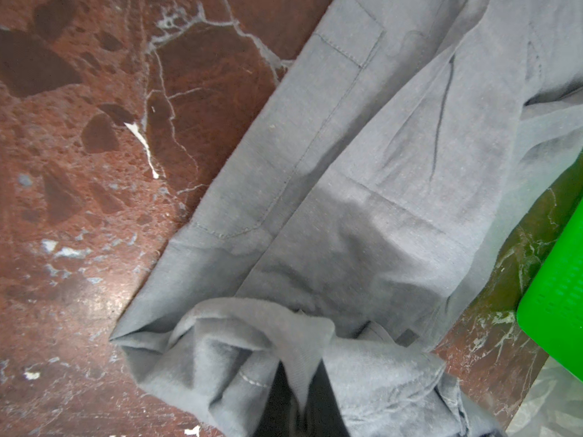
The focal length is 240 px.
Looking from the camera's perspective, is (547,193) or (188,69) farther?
(547,193)

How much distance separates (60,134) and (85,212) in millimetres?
35

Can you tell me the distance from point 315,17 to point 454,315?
10.11 inches

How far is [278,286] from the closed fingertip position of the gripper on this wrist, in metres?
0.065

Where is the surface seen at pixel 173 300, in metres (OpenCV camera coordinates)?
(-0.069, 0.046, 0.149)

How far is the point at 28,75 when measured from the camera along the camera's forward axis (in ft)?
0.356

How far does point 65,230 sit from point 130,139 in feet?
0.175

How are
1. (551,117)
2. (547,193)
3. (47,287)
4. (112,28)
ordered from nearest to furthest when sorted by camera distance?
(112,28)
(47,287)
(551,117)
(547,193)

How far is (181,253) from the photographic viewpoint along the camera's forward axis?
0.141 metres

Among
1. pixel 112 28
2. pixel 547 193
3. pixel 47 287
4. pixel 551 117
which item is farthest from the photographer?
pixel 547 193

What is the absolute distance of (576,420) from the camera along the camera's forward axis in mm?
369

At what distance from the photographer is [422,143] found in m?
0.141

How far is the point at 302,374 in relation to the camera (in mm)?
74

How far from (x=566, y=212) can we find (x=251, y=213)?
1.219ft

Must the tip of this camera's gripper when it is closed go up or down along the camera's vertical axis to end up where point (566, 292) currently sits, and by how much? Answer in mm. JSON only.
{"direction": "down", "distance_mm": 24}

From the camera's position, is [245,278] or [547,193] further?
[547,193]

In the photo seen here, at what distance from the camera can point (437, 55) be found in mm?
141

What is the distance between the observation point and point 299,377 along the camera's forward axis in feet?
0.240

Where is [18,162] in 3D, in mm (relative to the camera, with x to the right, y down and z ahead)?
(-121, -23, 116)

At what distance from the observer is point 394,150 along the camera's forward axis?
0.465ft

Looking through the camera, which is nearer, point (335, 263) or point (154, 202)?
point (154, 202)

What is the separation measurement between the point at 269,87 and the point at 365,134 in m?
0.060

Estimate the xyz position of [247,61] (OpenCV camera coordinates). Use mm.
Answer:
(-23, -78, 131)

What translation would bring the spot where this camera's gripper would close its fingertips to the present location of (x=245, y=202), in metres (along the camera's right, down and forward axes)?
(-0.030, -0.059, 0.047)

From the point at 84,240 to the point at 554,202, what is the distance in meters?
0.422

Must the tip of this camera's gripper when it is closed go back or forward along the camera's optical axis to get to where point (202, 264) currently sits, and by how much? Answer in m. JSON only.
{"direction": "forward", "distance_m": 0.052}

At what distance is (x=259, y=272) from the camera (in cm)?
15.3
